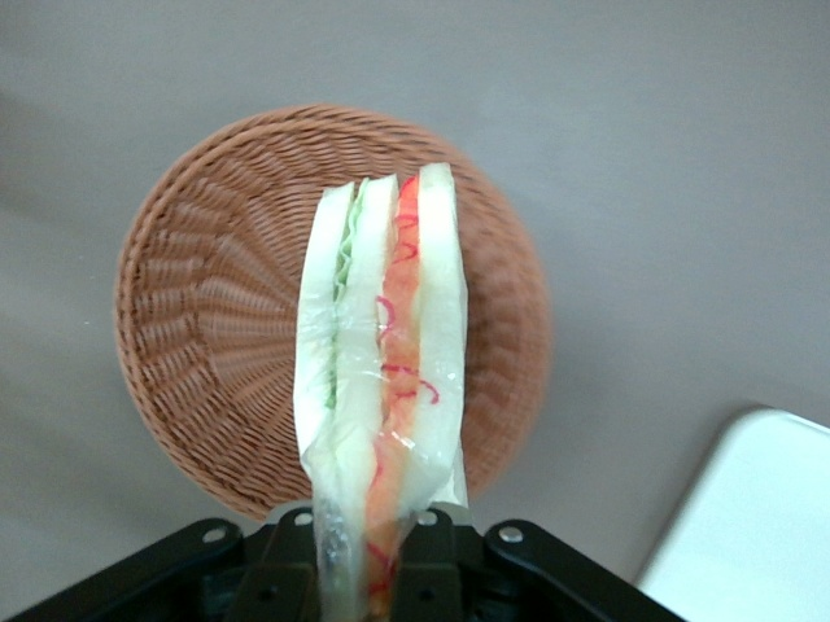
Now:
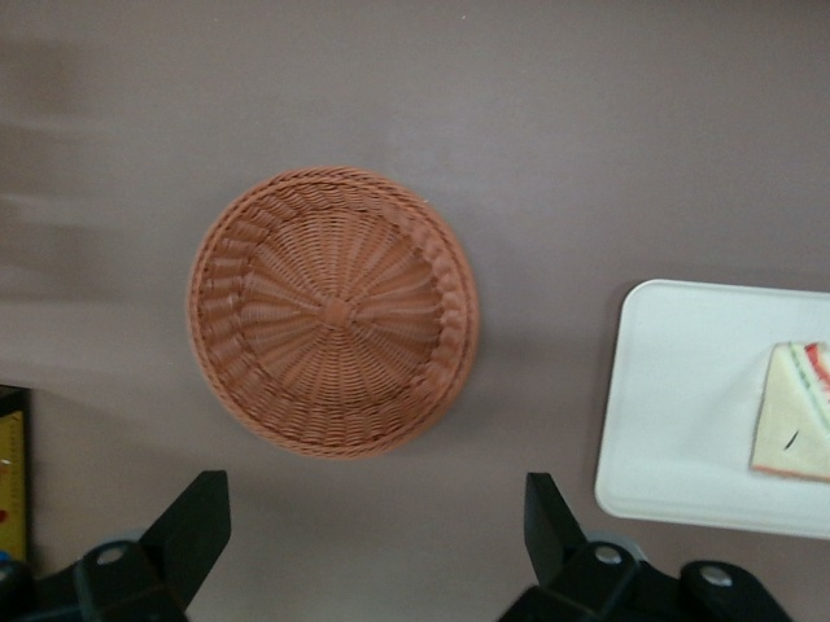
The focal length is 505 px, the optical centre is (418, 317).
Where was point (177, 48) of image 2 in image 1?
out of view
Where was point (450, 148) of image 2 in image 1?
[566, 142]
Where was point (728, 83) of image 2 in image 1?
out of view
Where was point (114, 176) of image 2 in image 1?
[65, 32]
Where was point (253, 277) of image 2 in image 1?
[231, 242]
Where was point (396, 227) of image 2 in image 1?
hidden
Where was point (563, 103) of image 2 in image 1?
[749, 126]
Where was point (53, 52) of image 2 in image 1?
out of view
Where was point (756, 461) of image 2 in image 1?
out of view
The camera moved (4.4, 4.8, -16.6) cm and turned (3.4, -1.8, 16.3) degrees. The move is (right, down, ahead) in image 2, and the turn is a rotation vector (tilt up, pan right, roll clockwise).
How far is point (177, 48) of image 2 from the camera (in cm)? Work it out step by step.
Same point in image 1: out of view, so can't triangulate
Depth ≈ 51.9 cm
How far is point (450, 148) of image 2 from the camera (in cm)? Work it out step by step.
Same point in image 1: (566, 142)
Lens distortion: small
Corrected for the turn = (566, 142) rotated by (-3.4, 1.8, -16.3) degrees = (529, 137)
Parallax in x = 529 − 450 = 79 px
Pixels from centre = 529 − 418 = 111 px
Depth = (focal length × move right − pixels from centre × move ahead) / parallax = (505 × 4.4 − 111 × (-16.6)) / 79 = (2222 − (-1842.6)) / 79 = 4064.6 / 79 = 51.5 cm
